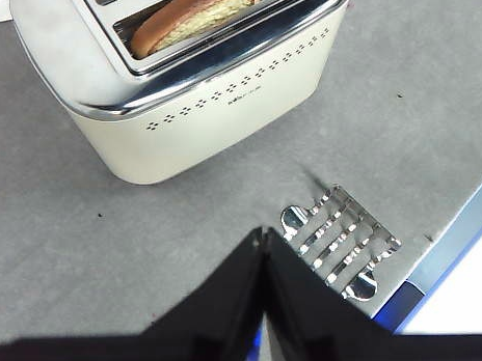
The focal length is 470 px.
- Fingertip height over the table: 34.3 cm
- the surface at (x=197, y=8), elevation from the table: 19.6 cm
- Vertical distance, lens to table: 46.8 cm
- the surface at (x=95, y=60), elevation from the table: 18.4 cm
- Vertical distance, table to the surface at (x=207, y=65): 18.1 cm
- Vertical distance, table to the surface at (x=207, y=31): 18.4 cm
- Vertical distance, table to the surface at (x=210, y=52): 18.2 cm
